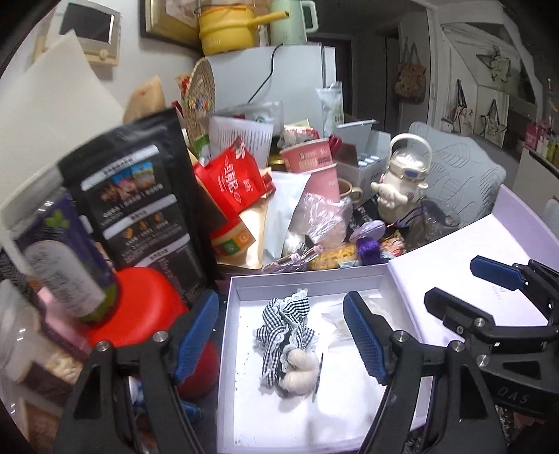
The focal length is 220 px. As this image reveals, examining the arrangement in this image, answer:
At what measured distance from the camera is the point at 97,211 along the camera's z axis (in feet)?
0.492

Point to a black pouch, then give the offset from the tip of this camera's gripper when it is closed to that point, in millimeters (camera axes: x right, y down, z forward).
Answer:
(139, 210), offset (-136, -60, 49)

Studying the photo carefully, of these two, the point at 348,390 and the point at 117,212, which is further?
the point at 348,390

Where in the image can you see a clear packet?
[335,321]

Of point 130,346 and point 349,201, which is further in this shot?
point 349,201

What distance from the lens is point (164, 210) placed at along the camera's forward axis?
19.5cm

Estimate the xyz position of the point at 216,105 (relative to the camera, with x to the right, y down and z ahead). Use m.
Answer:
(-0.247, -0.518, 0.716)

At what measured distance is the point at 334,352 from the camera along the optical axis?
236 millimetres

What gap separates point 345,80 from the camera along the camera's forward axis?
2.725 m

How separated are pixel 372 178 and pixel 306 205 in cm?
28.6

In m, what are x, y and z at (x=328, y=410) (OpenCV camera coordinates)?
(0.057, 0.197, 0.178)

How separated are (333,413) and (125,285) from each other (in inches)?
9.88

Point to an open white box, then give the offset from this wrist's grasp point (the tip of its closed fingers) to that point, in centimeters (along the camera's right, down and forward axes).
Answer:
(230, 335), offset (-5.6, 8.4, 10.1)

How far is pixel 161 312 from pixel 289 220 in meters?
0.205

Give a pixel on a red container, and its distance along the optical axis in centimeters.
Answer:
[146,307], 13.5 centimeters

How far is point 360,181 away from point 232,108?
0.318 metres

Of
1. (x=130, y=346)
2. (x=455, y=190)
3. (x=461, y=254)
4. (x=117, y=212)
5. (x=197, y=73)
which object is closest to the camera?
(x=130, y=346)

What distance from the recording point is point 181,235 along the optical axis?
0.217 meters

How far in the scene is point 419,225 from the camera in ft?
0.969

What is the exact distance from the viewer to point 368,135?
1.691ft

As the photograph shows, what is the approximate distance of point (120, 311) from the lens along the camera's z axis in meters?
0.127
